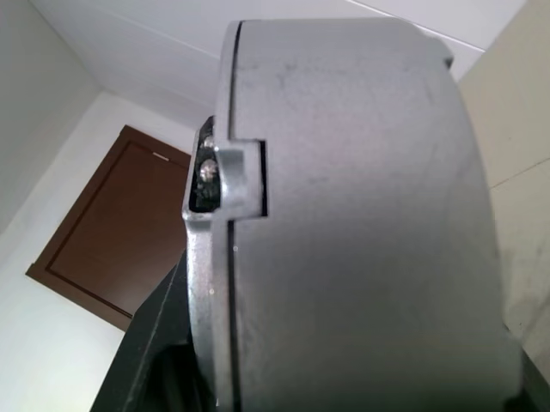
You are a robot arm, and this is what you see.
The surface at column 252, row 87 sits 6.3 centimeters from the camera.
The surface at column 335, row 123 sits 6.0 centimeters from the camera.
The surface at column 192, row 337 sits 6.2 centimeters from the camera.
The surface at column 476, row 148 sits 6.0 centimeters from the camera.
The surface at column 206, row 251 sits 6.2 centimeters from the camera.
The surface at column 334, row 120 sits 6.1 centimeters from the camera.
